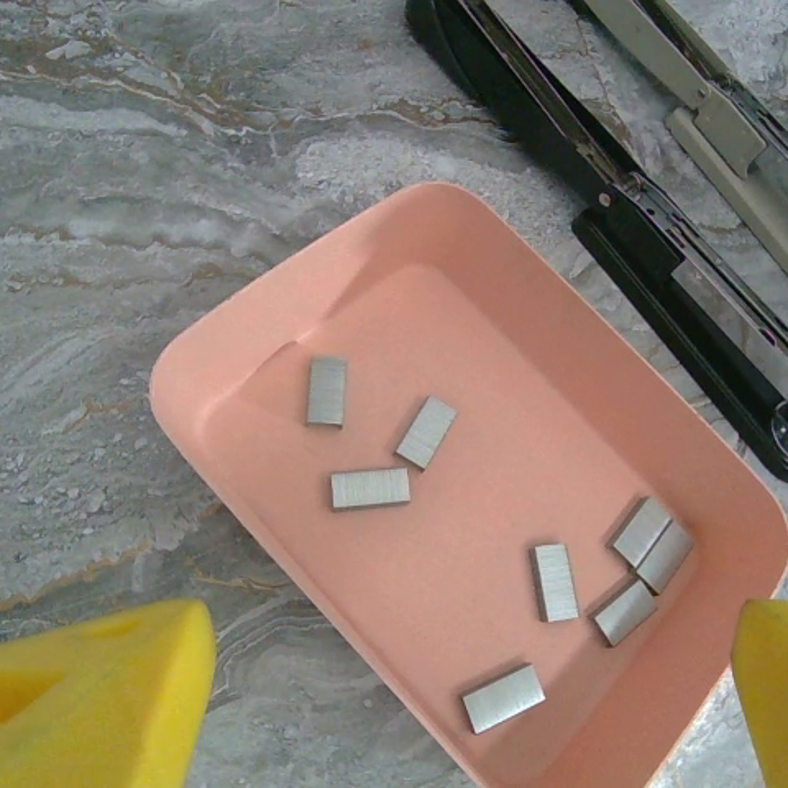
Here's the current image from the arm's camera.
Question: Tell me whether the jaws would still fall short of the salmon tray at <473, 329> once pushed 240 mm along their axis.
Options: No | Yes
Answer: No

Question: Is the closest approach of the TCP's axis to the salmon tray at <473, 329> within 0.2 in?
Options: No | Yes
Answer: No

